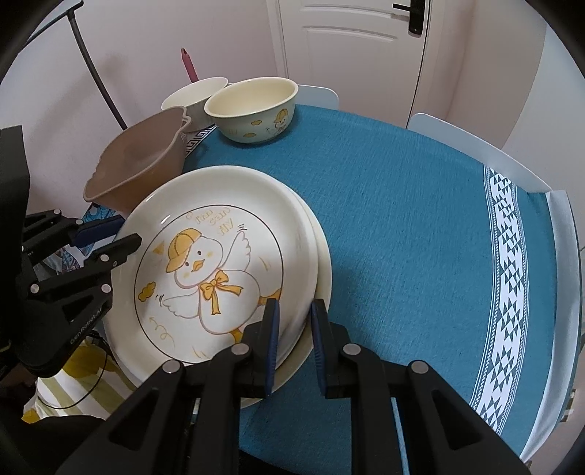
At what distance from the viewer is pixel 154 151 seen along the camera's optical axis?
269 millimetres

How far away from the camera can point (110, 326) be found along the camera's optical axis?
0.404 ft

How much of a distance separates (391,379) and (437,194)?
0.20 meters

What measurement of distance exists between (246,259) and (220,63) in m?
1.03

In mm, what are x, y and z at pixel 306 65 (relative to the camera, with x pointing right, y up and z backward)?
(72, 1042, -968)

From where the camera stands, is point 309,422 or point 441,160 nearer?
point 309,422

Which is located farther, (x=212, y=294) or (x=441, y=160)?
(x=441, y=160)

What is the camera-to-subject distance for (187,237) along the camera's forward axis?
182 millimetres

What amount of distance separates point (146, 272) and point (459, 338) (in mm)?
274

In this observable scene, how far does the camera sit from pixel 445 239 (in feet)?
0.55

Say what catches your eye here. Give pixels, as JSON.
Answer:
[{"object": "bench", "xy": [478, 145]}]

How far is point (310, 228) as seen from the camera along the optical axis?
138 millimetres

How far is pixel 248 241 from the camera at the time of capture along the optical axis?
171 mm

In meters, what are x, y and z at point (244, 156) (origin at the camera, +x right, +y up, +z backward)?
(-0.056, 0.104, -0.236)

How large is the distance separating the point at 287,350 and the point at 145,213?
169 mm

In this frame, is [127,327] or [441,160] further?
[441,160]

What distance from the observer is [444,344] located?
0.437 feet

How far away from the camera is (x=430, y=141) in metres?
0.22
